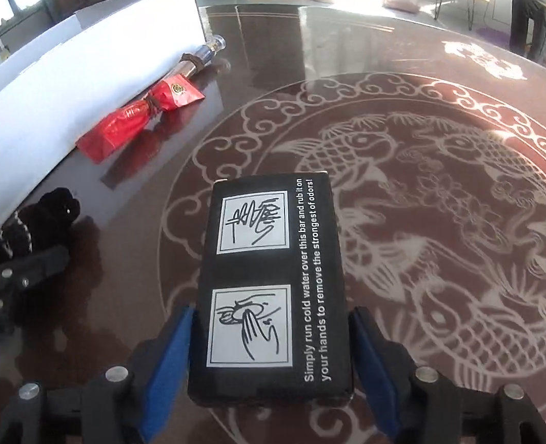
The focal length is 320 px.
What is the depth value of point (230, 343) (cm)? The depth is 10.2 cm.
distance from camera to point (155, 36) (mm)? Its depth is about 278 mm.
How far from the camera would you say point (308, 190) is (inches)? It's about 5.4 in away.
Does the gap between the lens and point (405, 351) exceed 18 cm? No
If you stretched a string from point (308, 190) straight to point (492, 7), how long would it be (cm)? I'd say 262.8 cm.
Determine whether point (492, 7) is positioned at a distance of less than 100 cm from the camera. No
